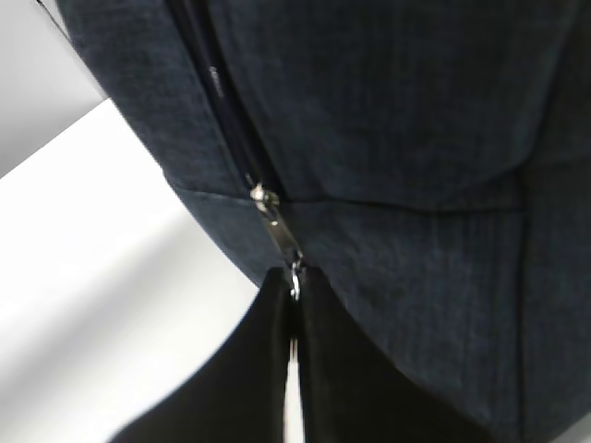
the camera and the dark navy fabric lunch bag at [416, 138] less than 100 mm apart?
Yes
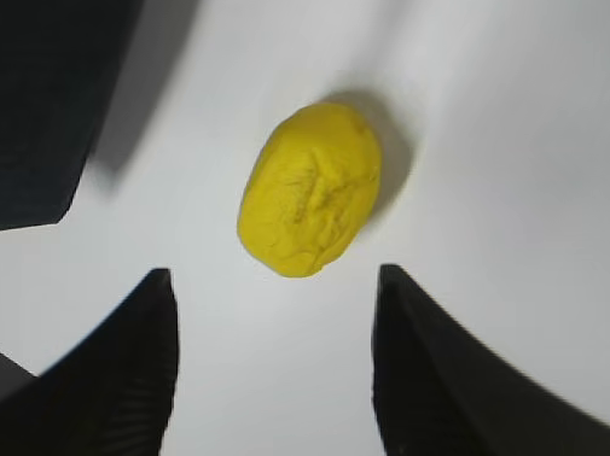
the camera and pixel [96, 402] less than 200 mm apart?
Yes
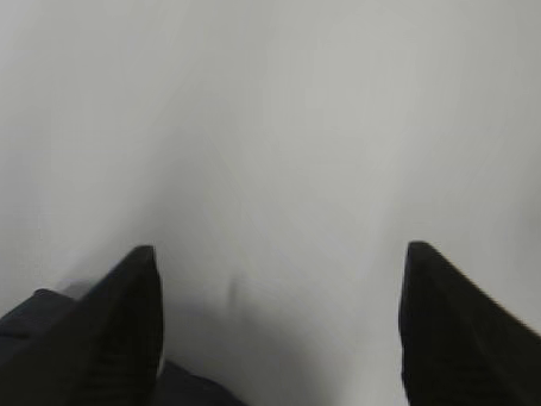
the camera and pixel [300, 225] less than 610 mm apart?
Yes
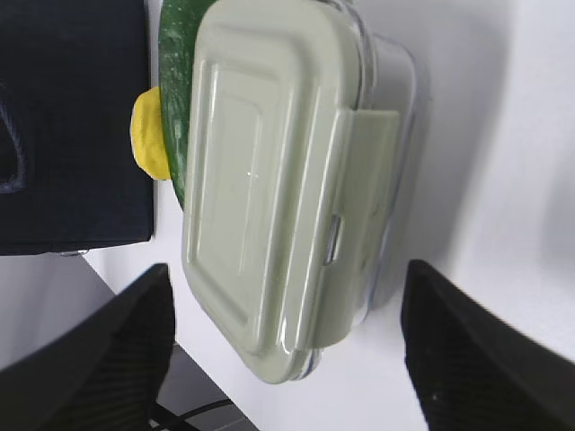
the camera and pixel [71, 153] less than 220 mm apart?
No
